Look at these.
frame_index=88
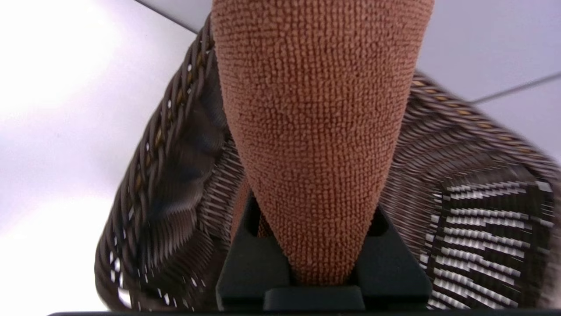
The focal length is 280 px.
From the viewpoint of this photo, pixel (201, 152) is 21.0 centimeters away.
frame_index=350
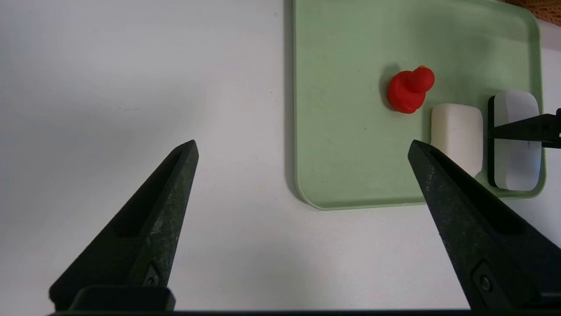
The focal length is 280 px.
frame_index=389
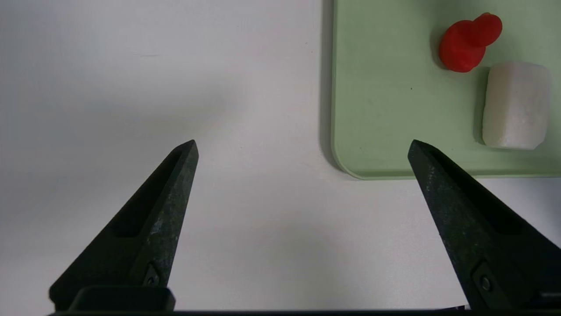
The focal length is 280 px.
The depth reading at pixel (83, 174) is 20.7 centimeters.
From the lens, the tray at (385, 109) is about 26.8 centimeters away.
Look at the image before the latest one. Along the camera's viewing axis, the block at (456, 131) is 32.2 centimeters out.
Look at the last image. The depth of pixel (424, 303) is 29.4 centimeters.
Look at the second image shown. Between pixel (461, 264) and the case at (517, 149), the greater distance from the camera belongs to the case at (517, 149).
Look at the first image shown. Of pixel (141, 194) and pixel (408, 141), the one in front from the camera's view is pixel (141, 194).
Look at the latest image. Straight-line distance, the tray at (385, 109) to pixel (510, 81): 12.8 centimeters.
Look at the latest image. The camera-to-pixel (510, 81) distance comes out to 27.3 centimeters.
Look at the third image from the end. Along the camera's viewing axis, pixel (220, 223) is 23.1 centimeters out.
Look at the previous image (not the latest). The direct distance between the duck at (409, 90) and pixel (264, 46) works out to 16.4 centimeters.
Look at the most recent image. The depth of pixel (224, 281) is 23.8 centimeters.
